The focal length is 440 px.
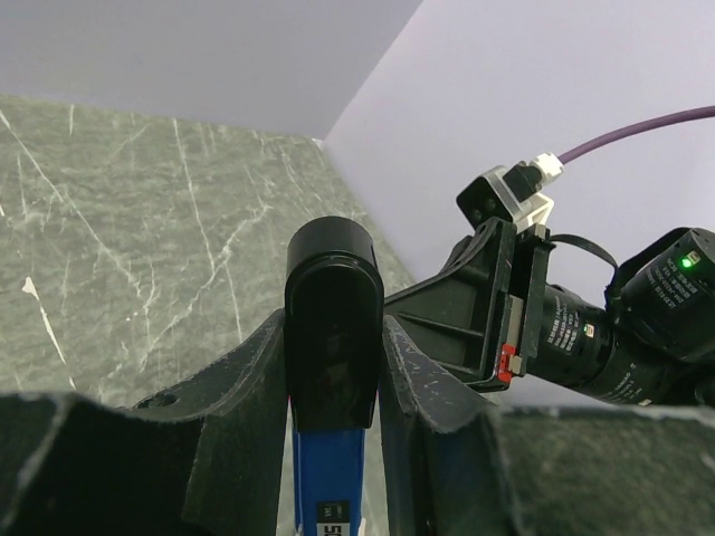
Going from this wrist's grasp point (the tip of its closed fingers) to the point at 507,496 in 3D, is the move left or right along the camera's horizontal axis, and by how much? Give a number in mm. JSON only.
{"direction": "right", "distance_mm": 18}

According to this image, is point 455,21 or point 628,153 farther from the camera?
point 455,21

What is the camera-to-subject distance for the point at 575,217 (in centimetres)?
69.4

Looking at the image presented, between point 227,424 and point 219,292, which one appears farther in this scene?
point 219,292

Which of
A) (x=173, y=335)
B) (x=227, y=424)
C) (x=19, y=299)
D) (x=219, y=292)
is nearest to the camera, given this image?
(x=227, y=424)

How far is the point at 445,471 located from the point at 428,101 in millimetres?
853

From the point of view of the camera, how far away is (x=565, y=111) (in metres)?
0.681

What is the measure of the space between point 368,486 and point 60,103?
630mm

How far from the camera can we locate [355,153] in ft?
3.094

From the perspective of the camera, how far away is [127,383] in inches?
16.23

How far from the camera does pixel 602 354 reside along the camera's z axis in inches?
10.08

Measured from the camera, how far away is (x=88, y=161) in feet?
1.798

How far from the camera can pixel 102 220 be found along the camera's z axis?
50.7 centimetres

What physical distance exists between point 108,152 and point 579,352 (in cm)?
59.9

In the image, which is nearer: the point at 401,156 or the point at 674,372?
the point at 674,372

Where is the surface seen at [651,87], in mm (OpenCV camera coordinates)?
(417, -259, 610)

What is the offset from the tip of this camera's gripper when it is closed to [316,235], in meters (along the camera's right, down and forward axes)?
(-0.005, -0.028, -0.025)

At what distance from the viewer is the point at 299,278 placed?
11.5cm

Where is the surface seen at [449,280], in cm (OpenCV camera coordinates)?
(5.4, 0.6, 25.2)

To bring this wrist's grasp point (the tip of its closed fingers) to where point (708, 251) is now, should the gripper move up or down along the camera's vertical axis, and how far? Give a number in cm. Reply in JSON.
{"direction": "up", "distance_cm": 2.8}

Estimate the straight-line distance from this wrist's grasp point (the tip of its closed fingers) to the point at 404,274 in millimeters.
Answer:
700

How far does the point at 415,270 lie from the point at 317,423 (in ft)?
2.493

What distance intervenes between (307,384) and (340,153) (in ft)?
2.927

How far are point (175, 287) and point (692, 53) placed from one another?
73.2cm

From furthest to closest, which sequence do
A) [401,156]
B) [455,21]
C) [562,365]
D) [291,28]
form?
1. [401,156]
2. [455,21]
3. [291,28]
4. [562,365]

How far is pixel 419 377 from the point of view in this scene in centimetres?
9.0

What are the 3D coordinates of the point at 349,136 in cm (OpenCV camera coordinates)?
(-1.5, -29.1, 94.8)
